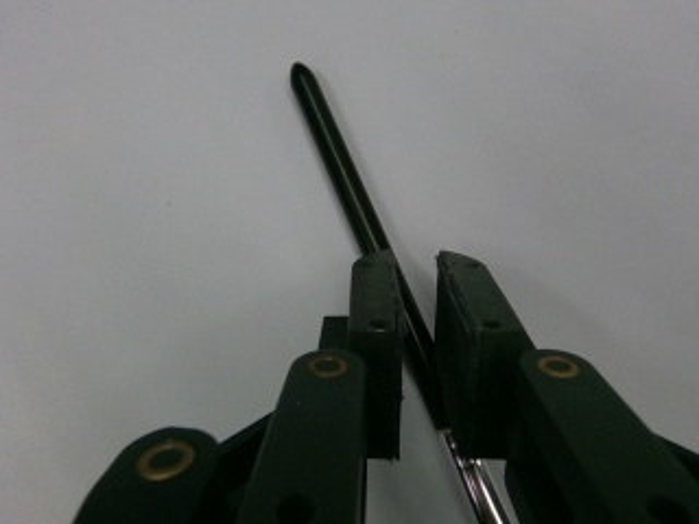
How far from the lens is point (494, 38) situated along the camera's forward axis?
0.136 meters

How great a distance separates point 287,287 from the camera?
0.120 meters

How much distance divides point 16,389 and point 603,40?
0.182 meters

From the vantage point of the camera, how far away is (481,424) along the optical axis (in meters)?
0.074

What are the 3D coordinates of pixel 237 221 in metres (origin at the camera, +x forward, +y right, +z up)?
(0.126, -0.029, 0.011)

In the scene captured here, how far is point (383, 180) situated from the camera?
12.6cm

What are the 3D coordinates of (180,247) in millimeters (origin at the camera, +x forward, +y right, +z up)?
(125, -43, 4)

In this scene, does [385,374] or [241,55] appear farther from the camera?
[241,55]

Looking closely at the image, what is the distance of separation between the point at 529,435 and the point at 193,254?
9.2 centimetres

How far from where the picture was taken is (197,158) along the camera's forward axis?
13.2 cm

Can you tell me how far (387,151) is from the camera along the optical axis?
0.422 ft

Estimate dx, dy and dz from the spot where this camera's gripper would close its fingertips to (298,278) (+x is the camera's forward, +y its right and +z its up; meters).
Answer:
(0.009, -0.028, 0.002)

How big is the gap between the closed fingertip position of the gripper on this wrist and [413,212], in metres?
0.023

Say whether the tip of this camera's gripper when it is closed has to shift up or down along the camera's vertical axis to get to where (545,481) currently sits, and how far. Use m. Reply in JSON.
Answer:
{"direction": "down", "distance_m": 0.023}

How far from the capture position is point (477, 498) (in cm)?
9.4

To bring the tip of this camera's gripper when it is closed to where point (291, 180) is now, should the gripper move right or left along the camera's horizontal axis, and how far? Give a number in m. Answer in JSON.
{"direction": "left", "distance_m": 0.030}

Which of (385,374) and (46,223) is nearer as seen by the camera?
(385,374)

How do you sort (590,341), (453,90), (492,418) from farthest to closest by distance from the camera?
(453,90) > (590,341) > (492,418)

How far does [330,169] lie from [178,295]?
0.051 meters

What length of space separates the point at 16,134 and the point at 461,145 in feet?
0.409

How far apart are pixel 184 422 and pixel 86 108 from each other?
93 mm

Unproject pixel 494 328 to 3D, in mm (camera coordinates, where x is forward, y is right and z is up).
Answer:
(70, 22, -10)

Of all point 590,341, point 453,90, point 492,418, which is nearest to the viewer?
point 492,418

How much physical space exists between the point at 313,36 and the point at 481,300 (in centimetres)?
10.2

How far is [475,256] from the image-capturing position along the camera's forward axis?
0.390ft

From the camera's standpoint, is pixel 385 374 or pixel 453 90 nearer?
pixel 385 374

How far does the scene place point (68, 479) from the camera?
111mm
